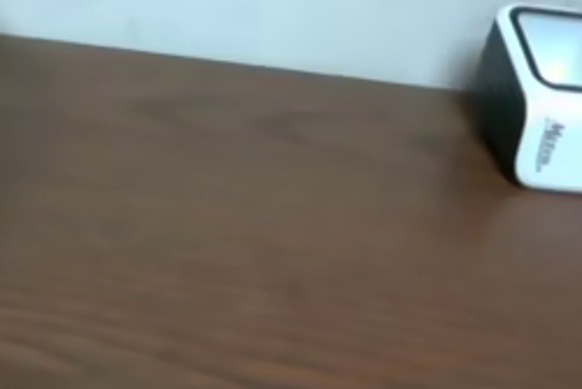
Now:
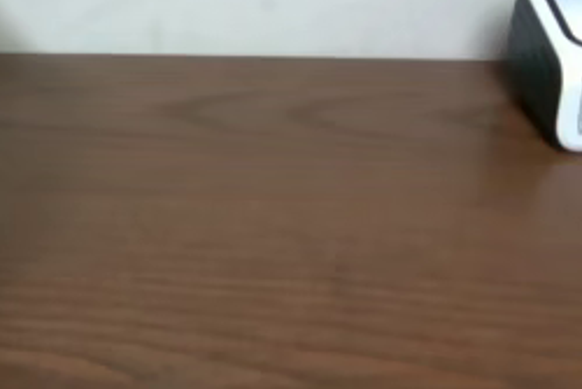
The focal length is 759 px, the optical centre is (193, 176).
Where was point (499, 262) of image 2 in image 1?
[450, 288]
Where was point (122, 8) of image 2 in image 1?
[101, 0]
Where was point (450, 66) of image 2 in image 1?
[419, 92]
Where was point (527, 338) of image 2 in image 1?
[471, 365]
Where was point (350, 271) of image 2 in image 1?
[306, 284]
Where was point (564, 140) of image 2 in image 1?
[521, 176]
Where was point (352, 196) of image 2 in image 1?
[313, 211]
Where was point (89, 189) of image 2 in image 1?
[53, 178]
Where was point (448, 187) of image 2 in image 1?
[406, 211]
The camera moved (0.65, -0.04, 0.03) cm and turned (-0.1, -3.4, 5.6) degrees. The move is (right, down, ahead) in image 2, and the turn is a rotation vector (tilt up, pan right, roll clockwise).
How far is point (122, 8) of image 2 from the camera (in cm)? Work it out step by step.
Same point in image 1: (101, 0)
Lens distortion: small
With the camera's turn undone = (101, 0) rotated by (0.1, 3.4, -5.6) degrees = (130, 7)
Disparity in x = 130 − 122 = 8 px, too small to triangulate
Estimated depth ≈ 60.1 cm
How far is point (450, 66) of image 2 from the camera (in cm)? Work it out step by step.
Same point in image 1: (419, 92)
Lens distortion: small
With the camera's turn undone = (419, 92) rotated by (0.1, 3.4, -5.6) degrees = (459, 65)
Disparity in x = 459 − 450 = 9 px, too small to triangulate
Estimated depth ≈ 59.0 cm
